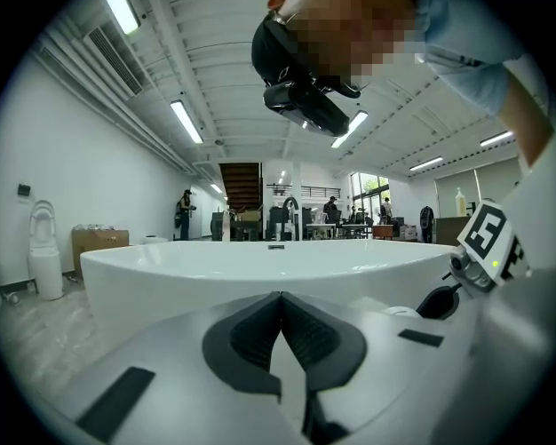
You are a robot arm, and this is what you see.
Prompt: whether point (201,171) is farther from the viewer than point (279,194)
Answer in JSON.
Response: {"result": false}

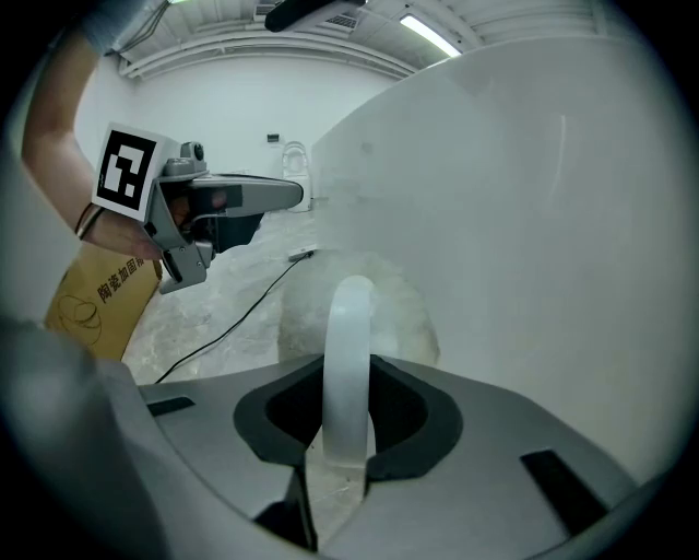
Prompt: whether point (253,330) is farther from the viewer than point (280,249)
Answer in JSON.
Response: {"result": false}

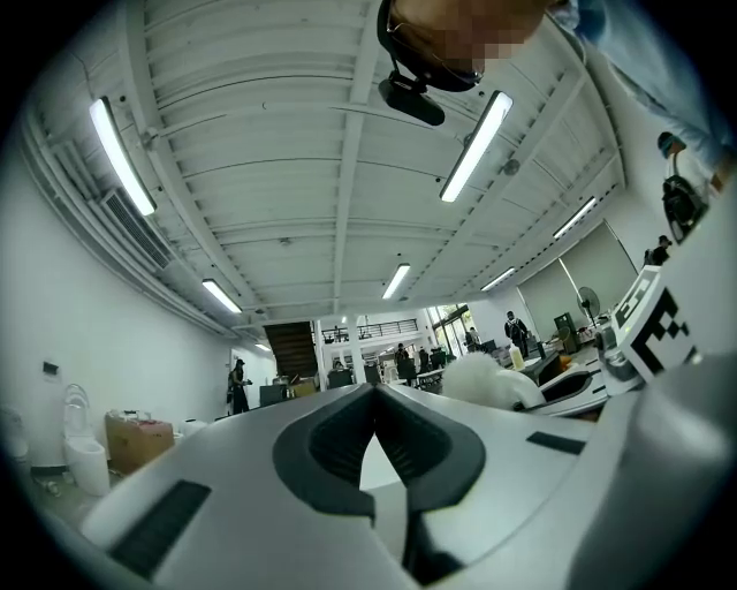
Prompt: whether the brush at (484,378) is farther from the viewer than point (333,302)
Answer in JSON.
Response: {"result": false}

